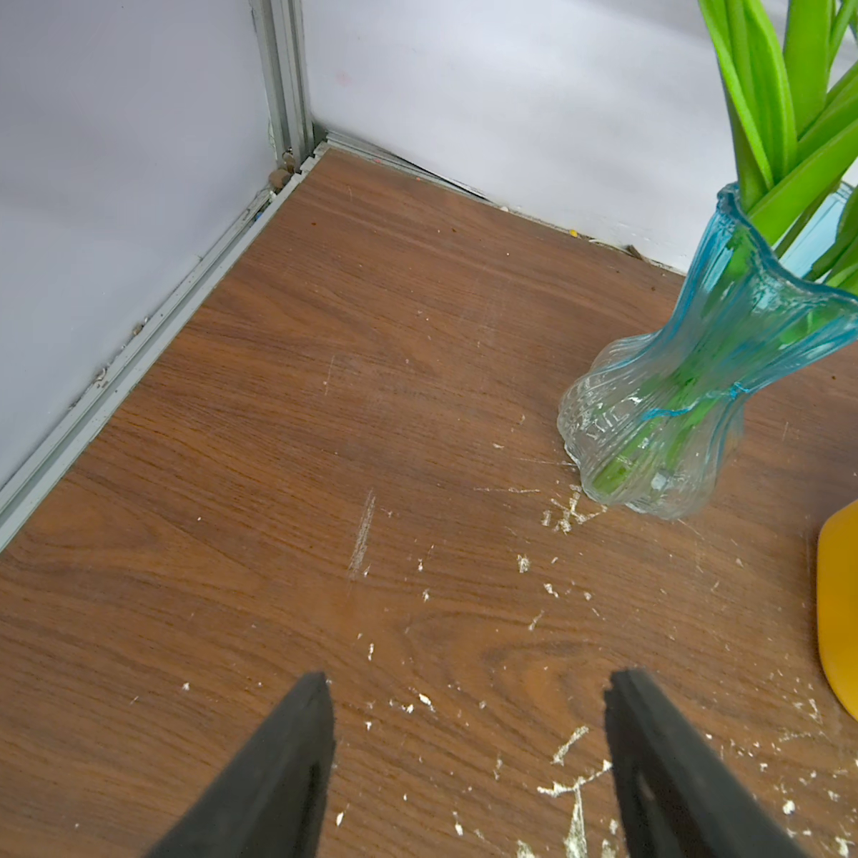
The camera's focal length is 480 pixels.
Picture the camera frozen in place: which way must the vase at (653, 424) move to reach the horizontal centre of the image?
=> left
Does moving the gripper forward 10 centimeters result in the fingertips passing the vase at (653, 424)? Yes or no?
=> no
